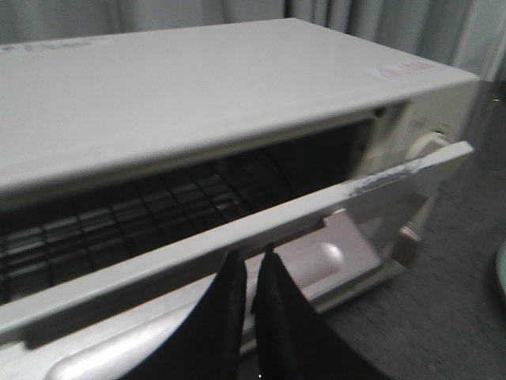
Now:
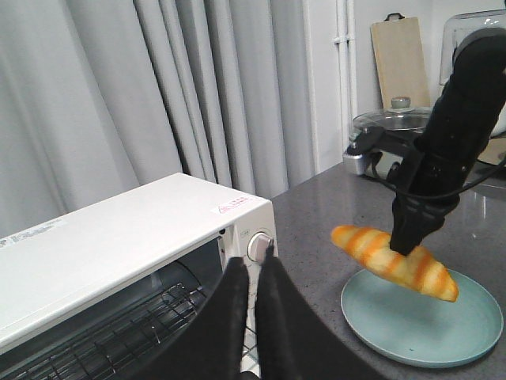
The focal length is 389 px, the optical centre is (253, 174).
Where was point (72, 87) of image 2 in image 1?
out of view
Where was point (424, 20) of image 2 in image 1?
out of view
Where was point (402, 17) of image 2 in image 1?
out of view
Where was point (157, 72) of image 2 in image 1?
out of view
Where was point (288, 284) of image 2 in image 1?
on the gripper
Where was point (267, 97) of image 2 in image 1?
out of view
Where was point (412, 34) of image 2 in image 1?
out of view
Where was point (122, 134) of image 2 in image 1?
out of view
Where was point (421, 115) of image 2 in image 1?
out of view
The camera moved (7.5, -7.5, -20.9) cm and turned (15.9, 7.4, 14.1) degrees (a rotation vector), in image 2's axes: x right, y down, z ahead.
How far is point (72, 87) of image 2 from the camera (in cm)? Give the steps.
In image 1: out of view, so can't triangulate
Estimated depth ≈ 60.8 cm
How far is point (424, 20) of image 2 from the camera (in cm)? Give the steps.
In image 1: out of view, so can't triangulate
Estimated depth ≈ 127.9 cm
